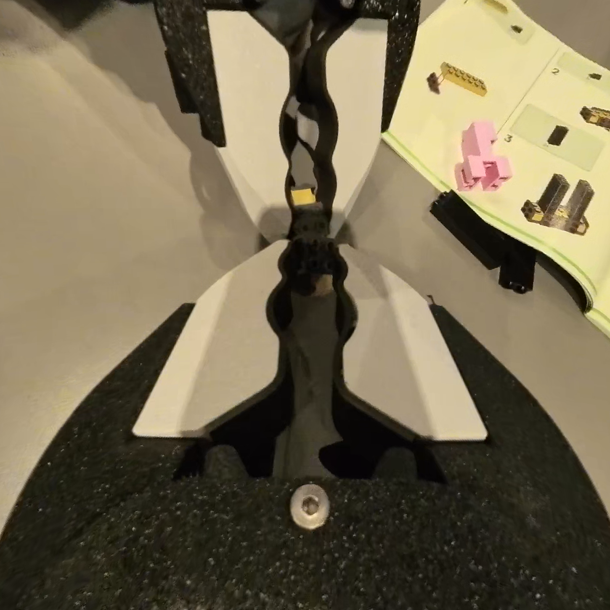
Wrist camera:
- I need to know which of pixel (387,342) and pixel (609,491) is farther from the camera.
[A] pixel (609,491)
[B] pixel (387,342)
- A
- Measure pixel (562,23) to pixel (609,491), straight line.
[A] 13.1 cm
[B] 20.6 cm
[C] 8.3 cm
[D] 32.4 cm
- D
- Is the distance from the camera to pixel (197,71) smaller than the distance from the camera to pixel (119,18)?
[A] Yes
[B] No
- A
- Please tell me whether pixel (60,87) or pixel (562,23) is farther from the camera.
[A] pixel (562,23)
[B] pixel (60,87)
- A
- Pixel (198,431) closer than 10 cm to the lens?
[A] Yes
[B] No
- A
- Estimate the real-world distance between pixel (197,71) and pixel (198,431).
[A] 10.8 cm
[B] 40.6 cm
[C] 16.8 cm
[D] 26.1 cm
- A
